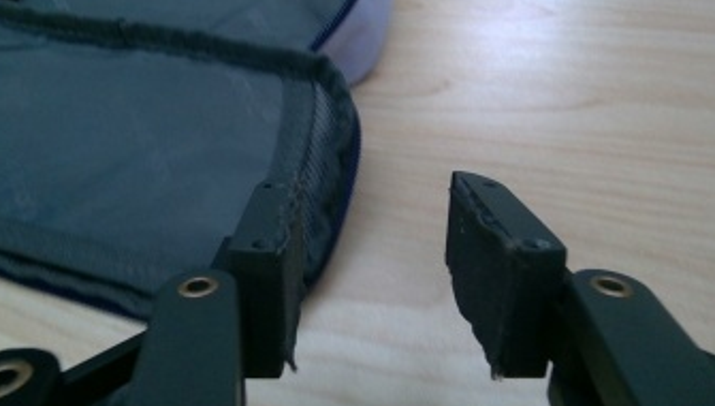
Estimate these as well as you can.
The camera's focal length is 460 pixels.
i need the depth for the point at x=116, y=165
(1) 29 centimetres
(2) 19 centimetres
(2)
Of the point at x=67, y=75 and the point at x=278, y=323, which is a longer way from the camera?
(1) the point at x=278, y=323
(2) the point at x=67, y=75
(2)
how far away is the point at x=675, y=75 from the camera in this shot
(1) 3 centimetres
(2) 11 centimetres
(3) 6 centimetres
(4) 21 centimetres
(4)
